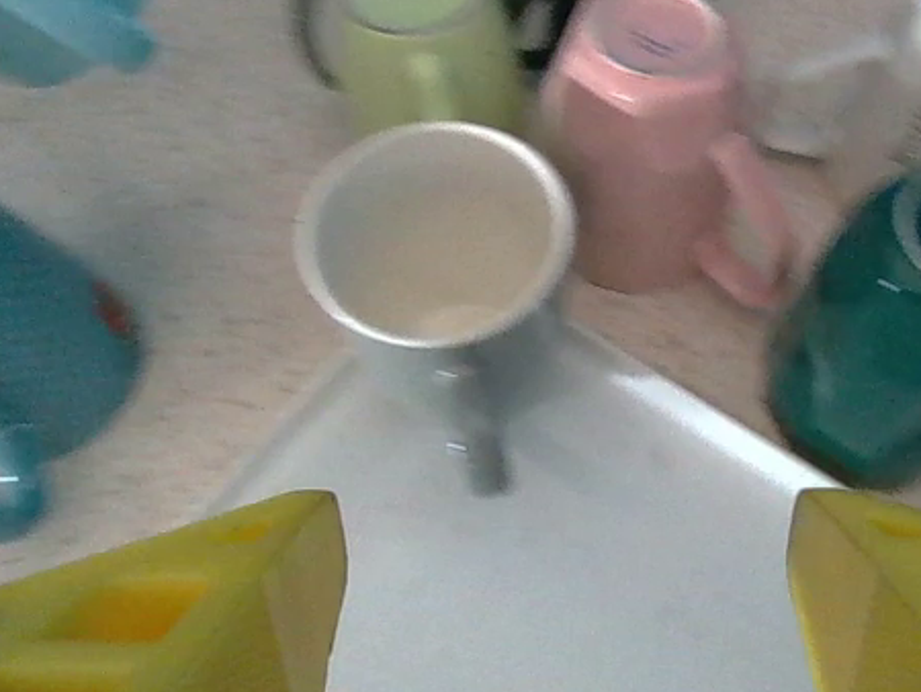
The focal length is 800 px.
Q1. To help someone find the light-blue mug at column 15, row 347, should I tell them to look right of the pink mug at column 676, row 193 in the image?
A1. No.

Q2. If someone viewed this photo upside down, would the light-blue mug at column 15, row 347 look lower than the pink mug at column 676, row 193 to them?
A2. No.

Q3. The pink mug at column 676, row 193 is not as close as the light-blue mug at column 15, row 347 to which side edge of the photo, right or left?
A3. Left.

